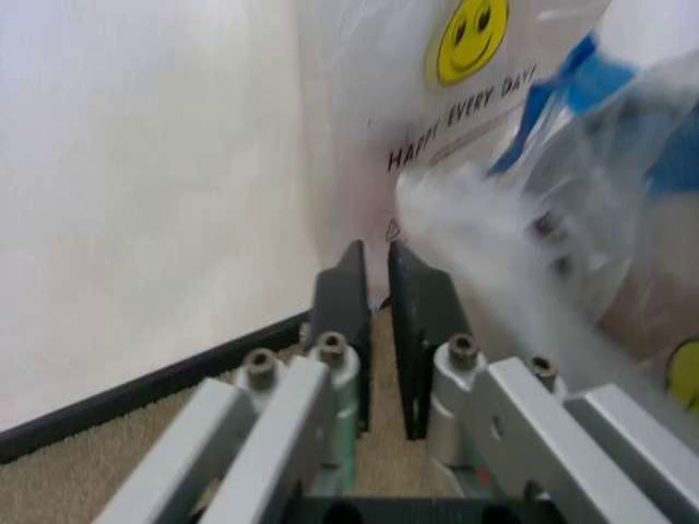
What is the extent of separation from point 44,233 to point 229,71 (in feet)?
0.721

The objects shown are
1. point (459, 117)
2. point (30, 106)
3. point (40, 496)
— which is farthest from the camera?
point (40, 496)

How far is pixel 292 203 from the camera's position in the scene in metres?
0.428

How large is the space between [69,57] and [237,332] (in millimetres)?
335

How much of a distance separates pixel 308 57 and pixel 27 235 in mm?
305

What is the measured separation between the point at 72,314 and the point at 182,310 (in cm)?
11.8

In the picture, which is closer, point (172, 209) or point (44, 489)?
point (172, 209)

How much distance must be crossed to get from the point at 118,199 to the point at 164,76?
11.1 cm

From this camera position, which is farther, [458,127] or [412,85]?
[458,127]

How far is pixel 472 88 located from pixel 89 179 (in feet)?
1.237

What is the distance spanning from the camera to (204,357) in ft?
1.767

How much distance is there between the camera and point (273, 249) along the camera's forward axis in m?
0.463

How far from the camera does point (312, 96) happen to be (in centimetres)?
27.3

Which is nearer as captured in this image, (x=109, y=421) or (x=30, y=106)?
(x=30, y=106)

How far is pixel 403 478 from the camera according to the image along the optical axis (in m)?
0.489

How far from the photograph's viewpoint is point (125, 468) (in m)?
0.498

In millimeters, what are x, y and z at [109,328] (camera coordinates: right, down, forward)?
(-301, 60, 440)

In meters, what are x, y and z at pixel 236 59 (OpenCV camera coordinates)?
(-0.100, -0.137, 0.313)

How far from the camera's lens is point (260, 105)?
34.4cm

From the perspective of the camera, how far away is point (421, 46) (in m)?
0.292

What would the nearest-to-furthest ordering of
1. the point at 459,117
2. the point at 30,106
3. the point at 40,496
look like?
the point at 30,106, the point at 459,117, the point at 40,496

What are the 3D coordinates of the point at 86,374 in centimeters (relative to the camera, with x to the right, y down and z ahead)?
(-35.5, 11.2, 47.4)

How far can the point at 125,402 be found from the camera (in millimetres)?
527
